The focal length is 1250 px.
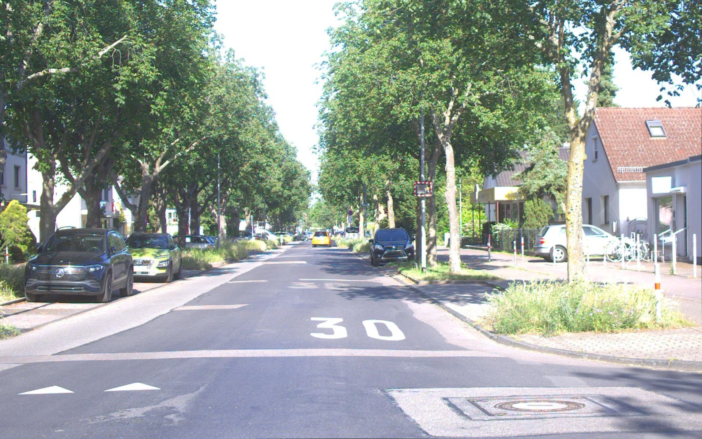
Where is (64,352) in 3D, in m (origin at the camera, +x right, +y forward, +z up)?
(-3.59, 15.84, -1.73)

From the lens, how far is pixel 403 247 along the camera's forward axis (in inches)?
2166

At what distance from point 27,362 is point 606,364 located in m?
6.70

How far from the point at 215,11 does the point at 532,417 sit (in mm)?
29387

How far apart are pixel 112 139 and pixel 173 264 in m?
6.98

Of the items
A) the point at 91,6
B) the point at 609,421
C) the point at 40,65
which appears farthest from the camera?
the point at 91,6

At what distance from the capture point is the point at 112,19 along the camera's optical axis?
3233 cm

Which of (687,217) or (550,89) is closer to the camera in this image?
(550,89)

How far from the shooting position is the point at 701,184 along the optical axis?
41798 millimetres

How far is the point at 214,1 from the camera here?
3688 cm

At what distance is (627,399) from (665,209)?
37.2 m

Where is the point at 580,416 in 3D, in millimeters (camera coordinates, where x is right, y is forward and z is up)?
(1791, 9689, -1547)

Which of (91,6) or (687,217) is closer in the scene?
(91,6)

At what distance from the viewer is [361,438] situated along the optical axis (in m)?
8.82

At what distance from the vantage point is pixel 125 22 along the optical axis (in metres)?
32.1

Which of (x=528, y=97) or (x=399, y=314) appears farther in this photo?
(x=528, y=97)

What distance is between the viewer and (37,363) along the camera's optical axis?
14519 millimetres

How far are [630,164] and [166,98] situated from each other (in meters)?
23.5

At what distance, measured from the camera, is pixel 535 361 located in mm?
14510

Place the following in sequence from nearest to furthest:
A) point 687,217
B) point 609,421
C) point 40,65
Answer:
point 609,421 < point 40,65 < point 687,217

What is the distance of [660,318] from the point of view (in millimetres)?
17376

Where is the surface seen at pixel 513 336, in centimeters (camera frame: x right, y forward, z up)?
(230, 1750, -168)

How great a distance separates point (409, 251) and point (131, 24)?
23698 mm
